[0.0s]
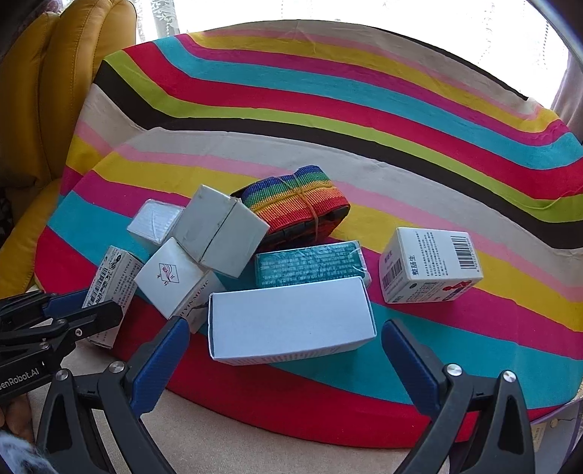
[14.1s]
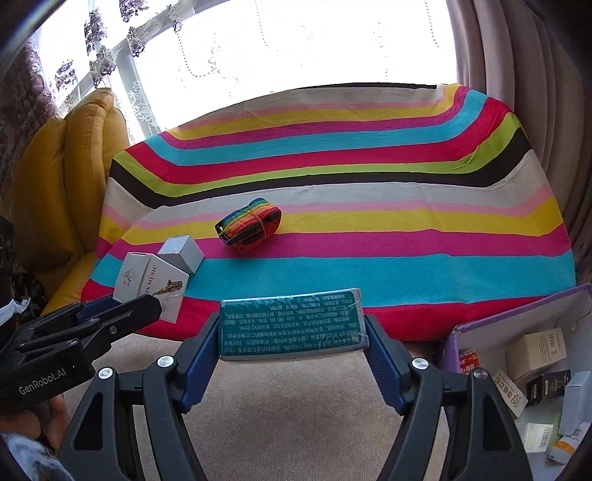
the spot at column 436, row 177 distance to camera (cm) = 32.2
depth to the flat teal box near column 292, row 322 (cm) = 9.5
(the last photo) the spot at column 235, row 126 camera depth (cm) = 53.5
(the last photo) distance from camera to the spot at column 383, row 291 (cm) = 19.9
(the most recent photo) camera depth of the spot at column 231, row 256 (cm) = 28.0
